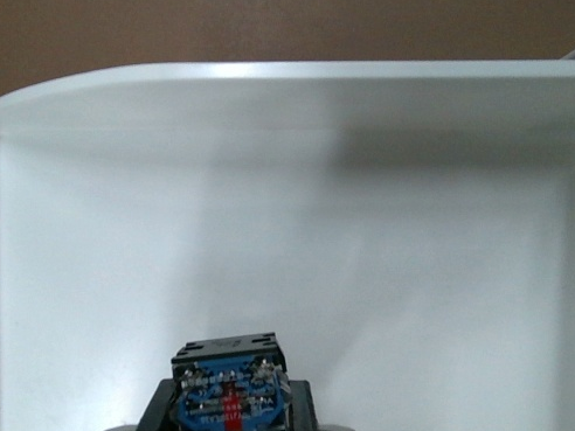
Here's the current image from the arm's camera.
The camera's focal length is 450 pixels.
**Question:** Estimate how far from the lens point (406,333) is.
A. 32.2 centimetres
B. 16.0 centimetres
C. 22.7 centimetres
D. 45.6 centimetres
**Answer:** C. 22.7 centimetres

**Question:** Estimate how far from the lens point (208,255) is.
A. 22.1 centimetres
B. 42.4 centimetres
**Answer:** A. 22.1 centimetres

**Question:** Estimate how far from the lens point (418,228) is.
A. 44.1 centimetres
B. 22.6 centimetres
**Answer:** B. 22.6 centimetres

**Question:** Estimate how far from the lens point (108,386) is.
A. 21.3 centimetres
B. 4.7 centimetres
C. 10.0 centimetres
D. 45.6 centimetres
**Answer:** A. 21.3 centimetres

**Question:** Estimate how far from the lens point (530,275) is.
A. 37.2 centimetres
B. 60.2 centimetres
C. 23.0 centimetres
**Answer:** C. 23.0 centimetres

**Question:** Estimate how far from the lens point (466,368) is.
A. 13.6 centimetres
B. 22.8 centimetres
**Answer:** B. 22.8 centimetres

**Question:** Report the depth value at point (130,113).
A. 17.1 centimetres
B. 11.5 centimetres
**Answer:** A. 17.1 centimetres

